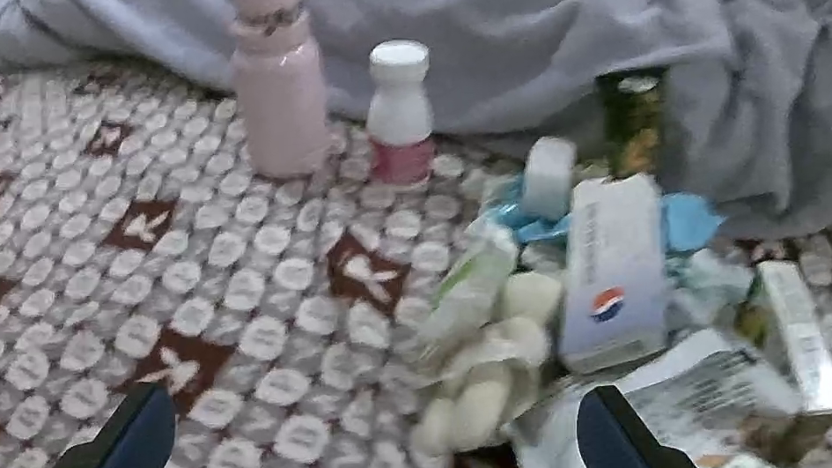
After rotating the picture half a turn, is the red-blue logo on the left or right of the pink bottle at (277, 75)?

left

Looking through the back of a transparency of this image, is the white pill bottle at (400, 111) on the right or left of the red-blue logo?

right

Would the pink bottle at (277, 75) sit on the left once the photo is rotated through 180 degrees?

no

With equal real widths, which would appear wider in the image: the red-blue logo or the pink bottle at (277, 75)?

the red-blue logo

